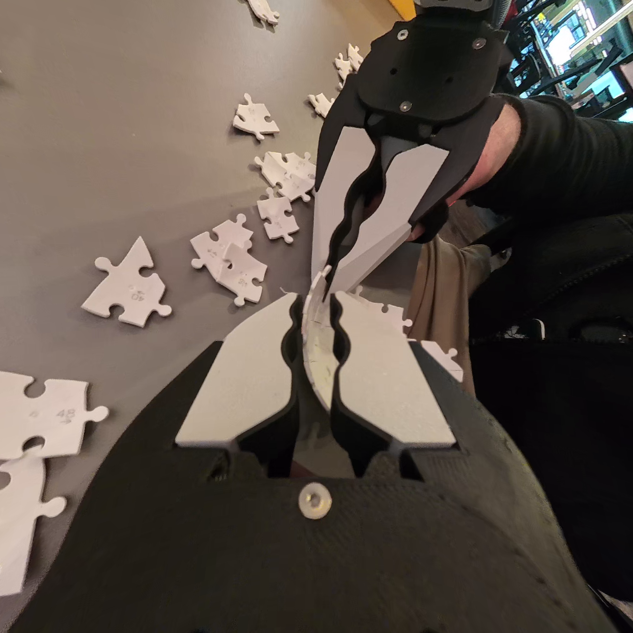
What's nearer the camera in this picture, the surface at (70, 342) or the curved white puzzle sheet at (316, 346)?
The surface at (70, 342)
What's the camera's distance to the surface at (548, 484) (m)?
Around 0.224 m
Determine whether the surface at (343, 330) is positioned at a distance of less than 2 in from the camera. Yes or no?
No
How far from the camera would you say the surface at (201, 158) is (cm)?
Around 16.4 cm
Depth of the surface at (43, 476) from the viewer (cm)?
Around 9.2 cm
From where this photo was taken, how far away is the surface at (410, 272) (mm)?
Around 265 mm
